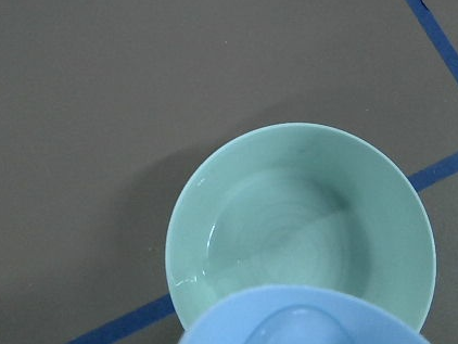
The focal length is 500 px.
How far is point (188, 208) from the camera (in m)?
0.233
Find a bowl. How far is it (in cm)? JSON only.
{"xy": [297, 203], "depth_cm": 26.8}
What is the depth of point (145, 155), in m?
0.274
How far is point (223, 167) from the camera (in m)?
0.240
